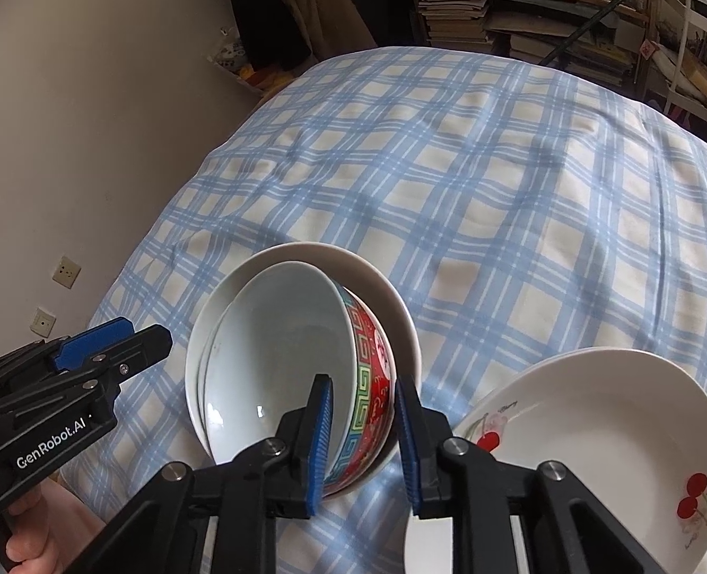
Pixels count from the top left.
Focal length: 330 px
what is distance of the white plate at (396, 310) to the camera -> 14.6 centimeters
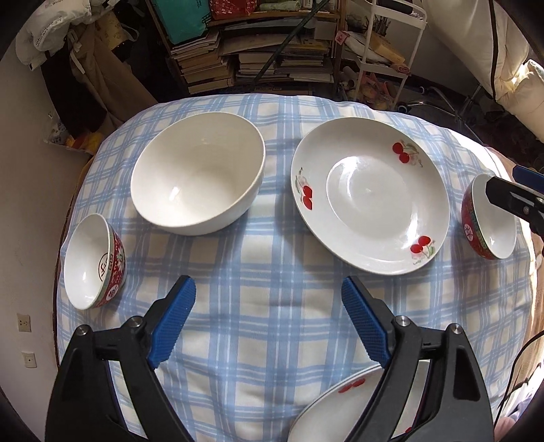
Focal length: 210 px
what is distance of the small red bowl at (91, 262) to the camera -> 20.2 centimeters
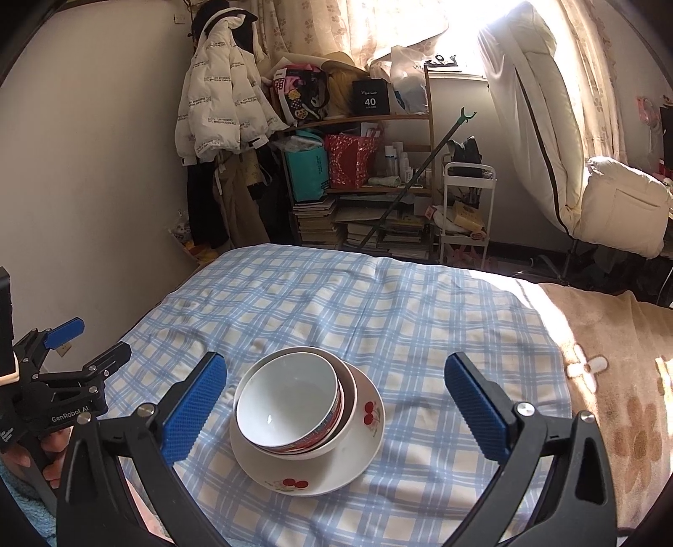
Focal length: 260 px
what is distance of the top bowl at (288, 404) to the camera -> 24.8 centimeters
